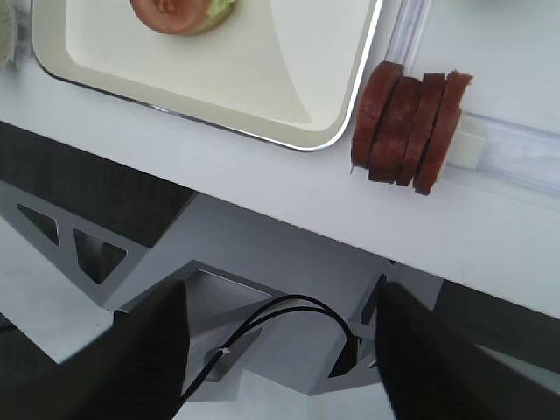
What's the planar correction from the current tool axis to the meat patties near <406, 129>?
Move the gripper 6.4cm right and 2.6cm up.

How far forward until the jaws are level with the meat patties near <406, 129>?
About 11.7cm along the axis.

